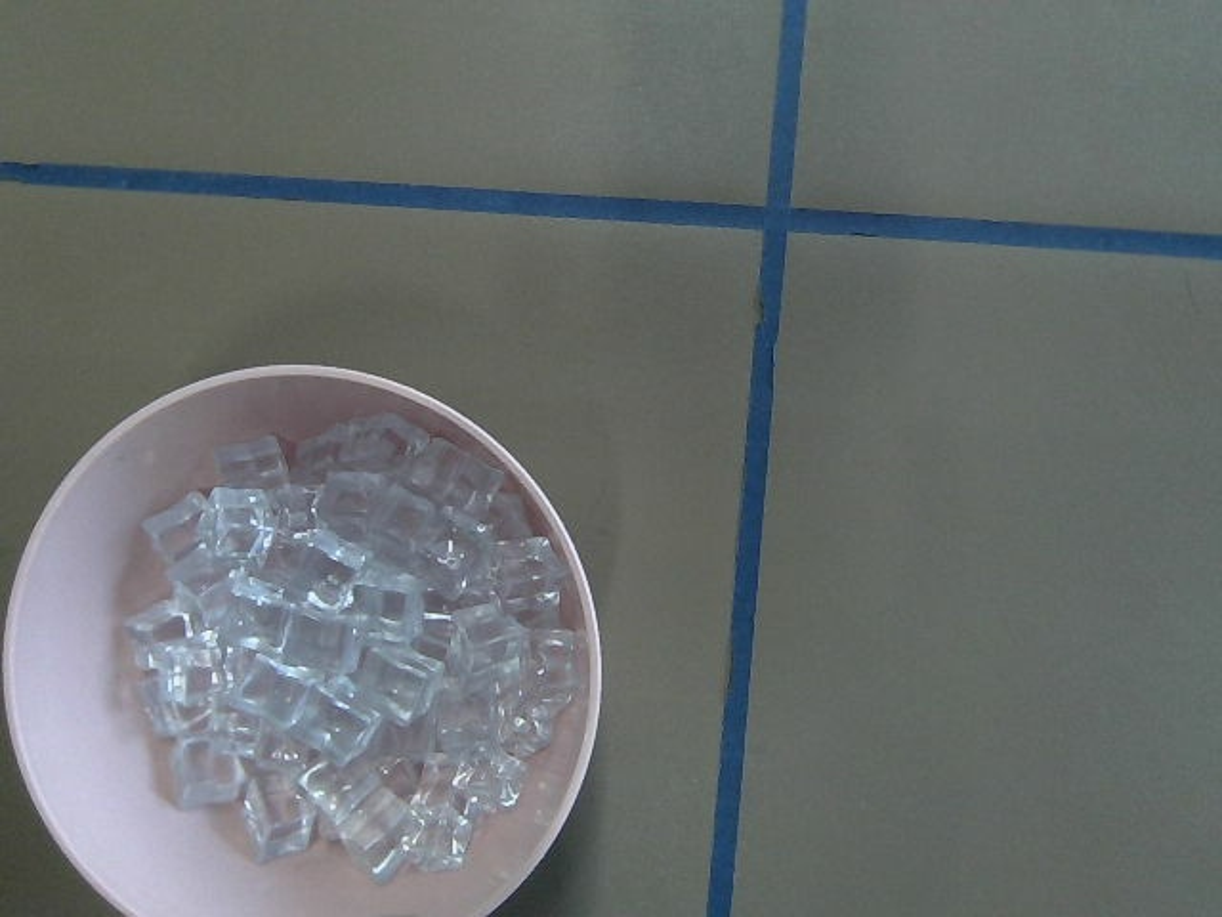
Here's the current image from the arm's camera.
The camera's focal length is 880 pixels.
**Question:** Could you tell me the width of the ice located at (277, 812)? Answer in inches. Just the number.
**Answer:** 1.1

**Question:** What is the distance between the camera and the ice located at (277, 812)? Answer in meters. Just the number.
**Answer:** 0.340

